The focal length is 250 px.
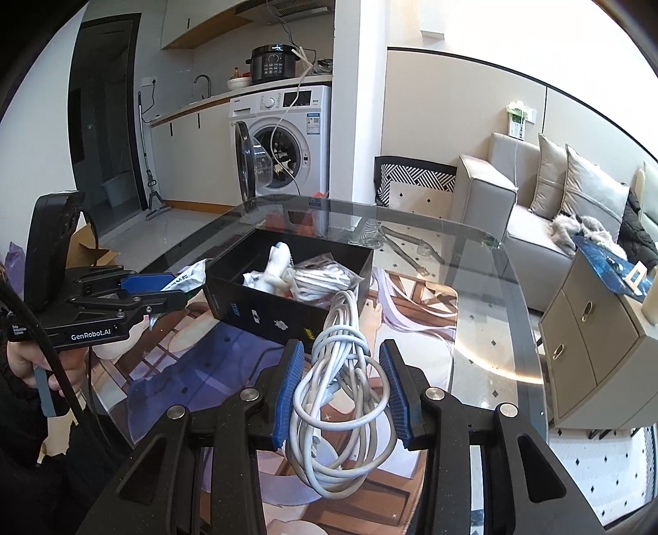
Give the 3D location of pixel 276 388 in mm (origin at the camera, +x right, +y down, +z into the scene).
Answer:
(-23, 37, 83)

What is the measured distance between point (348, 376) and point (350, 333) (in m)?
0.022

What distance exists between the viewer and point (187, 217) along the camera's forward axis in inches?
67.11

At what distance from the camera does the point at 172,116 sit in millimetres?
1304

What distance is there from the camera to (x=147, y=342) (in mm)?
255

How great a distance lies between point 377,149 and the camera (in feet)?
4.614

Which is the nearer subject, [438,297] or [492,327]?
[492,327]

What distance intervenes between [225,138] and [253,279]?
1523 millimetres

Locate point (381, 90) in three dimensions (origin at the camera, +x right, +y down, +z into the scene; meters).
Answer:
(0.242, -1.165, 1.169)

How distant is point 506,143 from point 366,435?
1565 millimetres

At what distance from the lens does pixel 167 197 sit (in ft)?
6.020

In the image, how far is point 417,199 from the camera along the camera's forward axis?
5.171 ft

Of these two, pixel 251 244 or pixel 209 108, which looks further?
pixel 209 108

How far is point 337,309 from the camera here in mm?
146

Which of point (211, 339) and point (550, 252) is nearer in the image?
point (211, 339)

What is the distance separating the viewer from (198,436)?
61 mm

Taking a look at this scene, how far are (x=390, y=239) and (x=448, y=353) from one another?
30.1 centimetres

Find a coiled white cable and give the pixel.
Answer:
[341,391]

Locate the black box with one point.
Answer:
(288, 288)
